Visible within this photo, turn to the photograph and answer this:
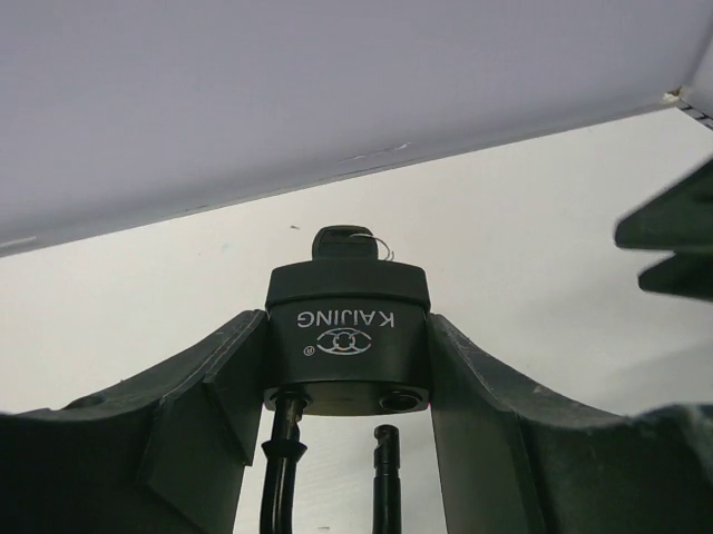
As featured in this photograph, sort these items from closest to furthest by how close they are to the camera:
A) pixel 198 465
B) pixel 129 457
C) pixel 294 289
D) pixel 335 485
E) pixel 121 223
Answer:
1. pixel 129 457
2. pixel 198 465
3. pixel 294 289
4. pixel 335 485
5. pixel 121 223

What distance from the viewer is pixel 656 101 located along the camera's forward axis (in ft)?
2.179

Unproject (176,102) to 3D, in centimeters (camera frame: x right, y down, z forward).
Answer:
(-21.5, -19.6, 50.3)

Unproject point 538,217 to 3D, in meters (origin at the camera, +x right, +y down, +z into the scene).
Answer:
(0.204, -0.062, 0.499)

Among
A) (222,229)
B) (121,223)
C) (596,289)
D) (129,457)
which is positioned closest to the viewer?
(129,457)

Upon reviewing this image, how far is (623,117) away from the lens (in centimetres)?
63.3

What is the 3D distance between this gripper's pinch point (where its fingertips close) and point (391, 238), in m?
0.355

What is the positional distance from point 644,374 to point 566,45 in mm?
440

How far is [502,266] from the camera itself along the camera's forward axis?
0.456m

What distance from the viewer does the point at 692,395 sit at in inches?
13.71

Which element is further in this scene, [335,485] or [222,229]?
[222,229]

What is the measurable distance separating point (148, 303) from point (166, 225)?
127 mm

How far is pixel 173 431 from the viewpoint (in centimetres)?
7.3

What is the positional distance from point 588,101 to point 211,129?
1.775 ft

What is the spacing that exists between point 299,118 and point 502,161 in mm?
272

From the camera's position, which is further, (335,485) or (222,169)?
(222,169)

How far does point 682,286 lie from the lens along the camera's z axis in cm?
25.6

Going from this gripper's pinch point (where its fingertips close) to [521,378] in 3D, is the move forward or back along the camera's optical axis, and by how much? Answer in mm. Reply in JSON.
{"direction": "back", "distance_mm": 60}

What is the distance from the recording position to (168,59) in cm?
46.8

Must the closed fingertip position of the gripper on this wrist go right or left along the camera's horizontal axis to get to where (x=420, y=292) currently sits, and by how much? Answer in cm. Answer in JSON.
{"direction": "right", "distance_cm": 2.5}

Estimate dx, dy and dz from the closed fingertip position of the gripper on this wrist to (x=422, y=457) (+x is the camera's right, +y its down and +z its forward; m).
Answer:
(0.052, 0.129, 0.188)

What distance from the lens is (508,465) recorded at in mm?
63

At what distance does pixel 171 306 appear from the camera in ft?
1.520

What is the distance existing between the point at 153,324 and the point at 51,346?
105mm

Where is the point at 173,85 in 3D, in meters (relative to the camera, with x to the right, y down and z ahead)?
(-0.212, -0.210, 0.488)

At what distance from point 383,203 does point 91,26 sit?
0.355 m

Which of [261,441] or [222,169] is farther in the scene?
[222,169]
